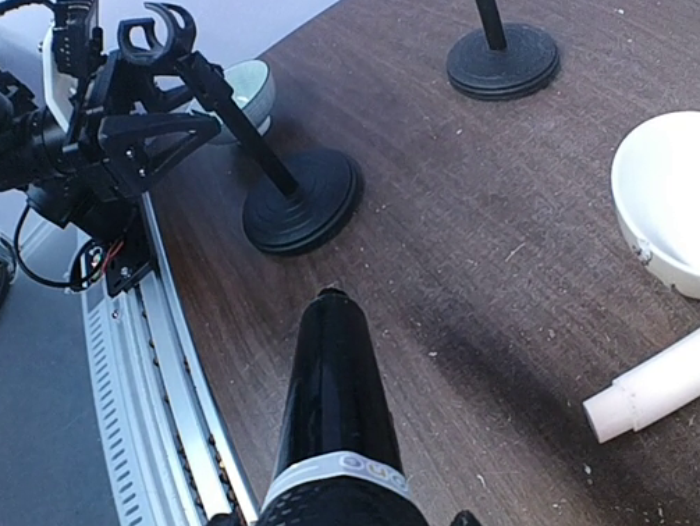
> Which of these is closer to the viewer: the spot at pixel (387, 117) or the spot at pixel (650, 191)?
the spot at pixel (650, 191)
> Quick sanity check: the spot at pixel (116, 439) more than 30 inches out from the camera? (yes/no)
no
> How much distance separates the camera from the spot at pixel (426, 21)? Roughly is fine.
20 inches
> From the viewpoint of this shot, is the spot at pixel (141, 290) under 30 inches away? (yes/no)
yes
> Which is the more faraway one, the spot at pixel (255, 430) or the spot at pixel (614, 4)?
the spot at pixel (614, 4)
